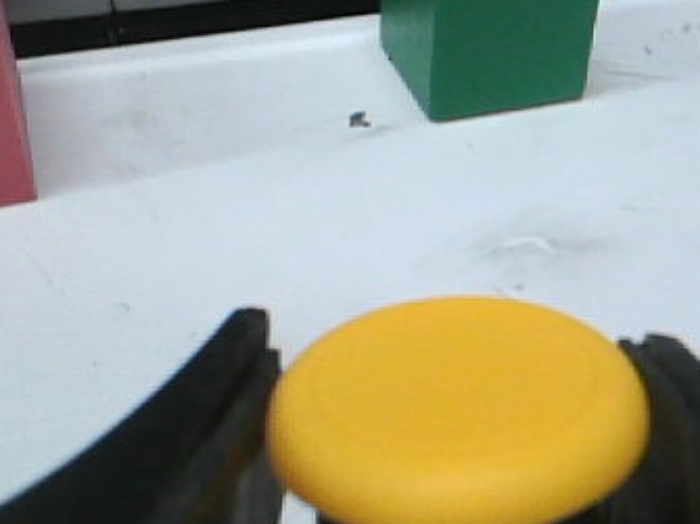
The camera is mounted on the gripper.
Of the pair the upright push-button @ (458, 422) and the spot at pixel (57, 355), the one farther out is the spot at pixel (57, 355).
Relative to the camera, the spot at pixel (145, 122) sits at a depth of 28.4 cm.
The distance of the upright push-button @ (458, 422) from the spot at pixel (90, 176) is about 18.7 cm.
Seen from the camera, the spot at pixel (395, 345) lies at a depth of 11.0 cm.
As far as I can tell, the spot at pixel (90, 176) is 26.6 cm from the camera.
Of the spot at pixel (481, 239) and the spot at pixel (379, 322), the more distant from the viewpoint is the spot at pixel (481, 239).
